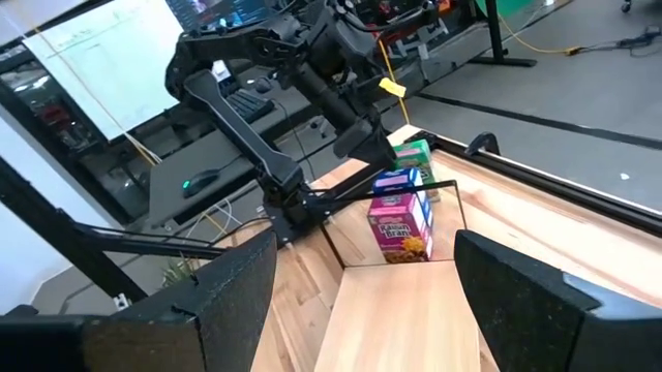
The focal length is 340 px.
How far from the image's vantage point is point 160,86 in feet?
11.27

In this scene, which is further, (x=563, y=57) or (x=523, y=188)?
(x=563, y=57)

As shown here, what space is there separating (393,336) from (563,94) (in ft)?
9.59

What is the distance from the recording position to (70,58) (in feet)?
10.17

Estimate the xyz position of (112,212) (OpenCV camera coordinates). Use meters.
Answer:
(-2.520, 0.290, 3.704)

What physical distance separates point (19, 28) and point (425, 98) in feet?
12.88

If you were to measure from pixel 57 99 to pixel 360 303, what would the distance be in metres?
4.09

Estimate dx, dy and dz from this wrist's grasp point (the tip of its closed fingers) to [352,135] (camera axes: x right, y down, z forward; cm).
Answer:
(0.7, -8.5, 33.4)

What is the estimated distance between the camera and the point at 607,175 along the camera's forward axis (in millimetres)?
1813

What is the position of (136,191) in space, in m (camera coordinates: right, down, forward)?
(-2.308, 0.061, 3.797)

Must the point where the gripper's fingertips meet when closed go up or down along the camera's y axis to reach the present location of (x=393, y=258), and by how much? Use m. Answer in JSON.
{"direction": "down", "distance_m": 0.100}

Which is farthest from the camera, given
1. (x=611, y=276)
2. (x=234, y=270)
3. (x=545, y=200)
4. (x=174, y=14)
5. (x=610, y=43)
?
(x=610, y=43)

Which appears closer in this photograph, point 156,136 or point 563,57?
point 563,57

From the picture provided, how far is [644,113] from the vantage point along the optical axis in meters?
2.09

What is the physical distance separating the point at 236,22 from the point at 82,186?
3423mm

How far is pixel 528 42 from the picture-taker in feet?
12.21

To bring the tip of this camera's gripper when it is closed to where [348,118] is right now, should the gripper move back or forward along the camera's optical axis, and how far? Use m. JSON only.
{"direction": "forward", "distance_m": 0.383}

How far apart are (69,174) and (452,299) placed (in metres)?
4.20

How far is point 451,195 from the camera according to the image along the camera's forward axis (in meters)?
0.67

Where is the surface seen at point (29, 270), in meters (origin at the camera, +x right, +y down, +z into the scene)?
(-2.956, 0.803, 3.177)

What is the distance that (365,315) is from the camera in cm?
46.3

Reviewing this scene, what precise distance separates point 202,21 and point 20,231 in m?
3.40

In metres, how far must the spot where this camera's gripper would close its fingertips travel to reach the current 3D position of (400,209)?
0.39

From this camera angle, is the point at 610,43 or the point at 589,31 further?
the point at 589,31

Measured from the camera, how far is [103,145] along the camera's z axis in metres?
3.49

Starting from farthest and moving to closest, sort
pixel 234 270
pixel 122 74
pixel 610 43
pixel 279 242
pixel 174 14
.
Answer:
pixel 122 74
pixel 610 43
pixel 174 14
pixel 279 242
pixel 234 270

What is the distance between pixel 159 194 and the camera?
46.58 inches
